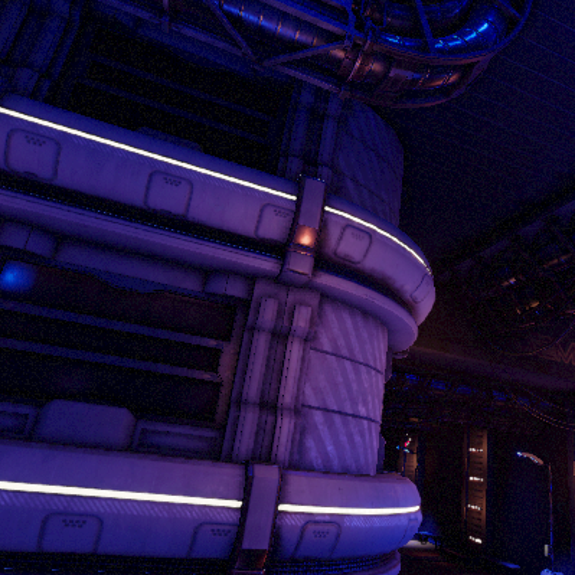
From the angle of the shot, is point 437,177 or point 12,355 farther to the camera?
point 437,177

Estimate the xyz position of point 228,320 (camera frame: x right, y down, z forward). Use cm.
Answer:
(-96, 58, 823)

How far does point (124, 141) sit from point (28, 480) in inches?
186

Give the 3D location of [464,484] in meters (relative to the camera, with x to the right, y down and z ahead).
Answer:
(11.37, 12.61, 27.93)

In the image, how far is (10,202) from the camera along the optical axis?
23.1ft

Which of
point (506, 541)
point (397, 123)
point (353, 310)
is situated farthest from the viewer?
point (506, 541)

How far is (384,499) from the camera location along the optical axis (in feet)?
23.9

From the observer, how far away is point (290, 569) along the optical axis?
662 centimetres

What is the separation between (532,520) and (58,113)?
2722 cm

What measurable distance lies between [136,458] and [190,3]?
5.86 meters

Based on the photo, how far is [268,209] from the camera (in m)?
7.60

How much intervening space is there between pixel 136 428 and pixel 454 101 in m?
9.05

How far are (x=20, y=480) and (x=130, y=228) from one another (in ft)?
11.6

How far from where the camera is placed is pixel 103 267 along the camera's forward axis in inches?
309

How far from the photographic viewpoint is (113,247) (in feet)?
25.9

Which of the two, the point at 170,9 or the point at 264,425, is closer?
the point at 170,9

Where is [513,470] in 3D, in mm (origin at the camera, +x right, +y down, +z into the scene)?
(13200, 10664, 25080)

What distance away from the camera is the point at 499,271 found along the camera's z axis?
15957mm

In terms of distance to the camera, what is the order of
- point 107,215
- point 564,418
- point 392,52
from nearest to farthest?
1. point 392,52
2. point 107,215
3. point 564,418

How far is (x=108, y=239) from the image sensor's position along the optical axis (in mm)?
7625

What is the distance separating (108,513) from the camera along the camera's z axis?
5.89 metres

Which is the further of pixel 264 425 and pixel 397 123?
pixel 397 123

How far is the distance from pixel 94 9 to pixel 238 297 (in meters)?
5.88
